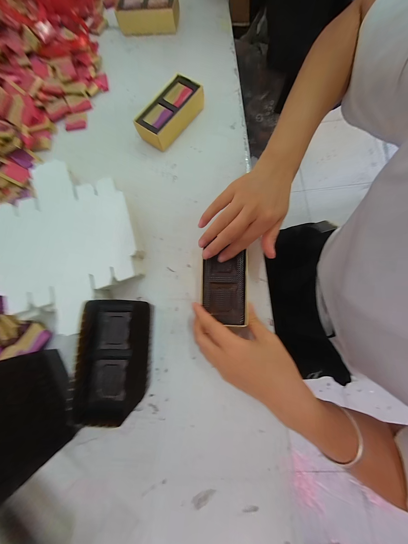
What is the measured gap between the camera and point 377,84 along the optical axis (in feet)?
0.624

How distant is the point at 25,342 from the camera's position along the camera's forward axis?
25.3 cm

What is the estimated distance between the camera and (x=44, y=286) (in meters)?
0.245

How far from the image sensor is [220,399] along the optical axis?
229 millimetres

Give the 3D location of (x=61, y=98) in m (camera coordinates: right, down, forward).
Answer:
(-0.265, -0.323, 0.337)

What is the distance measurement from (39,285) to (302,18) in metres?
0.869

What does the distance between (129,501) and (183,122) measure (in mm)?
530

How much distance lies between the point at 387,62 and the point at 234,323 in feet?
1.000

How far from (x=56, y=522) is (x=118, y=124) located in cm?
58.5

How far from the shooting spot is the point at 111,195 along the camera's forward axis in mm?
261

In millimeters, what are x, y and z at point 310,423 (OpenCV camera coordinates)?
(107, 152, 182)

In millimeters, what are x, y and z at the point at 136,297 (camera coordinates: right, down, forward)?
(-98, 37, 264)

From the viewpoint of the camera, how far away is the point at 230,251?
0.742 ft

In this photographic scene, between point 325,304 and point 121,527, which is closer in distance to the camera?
point 121,527

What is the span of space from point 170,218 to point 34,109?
1.107 ft

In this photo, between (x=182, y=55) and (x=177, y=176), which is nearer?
(x=177, y=176)

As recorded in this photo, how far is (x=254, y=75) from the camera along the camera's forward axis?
0.438 m

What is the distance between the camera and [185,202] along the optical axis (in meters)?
0.289

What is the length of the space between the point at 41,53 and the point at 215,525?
80.2 centimetres

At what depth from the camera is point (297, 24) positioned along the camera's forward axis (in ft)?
1.617
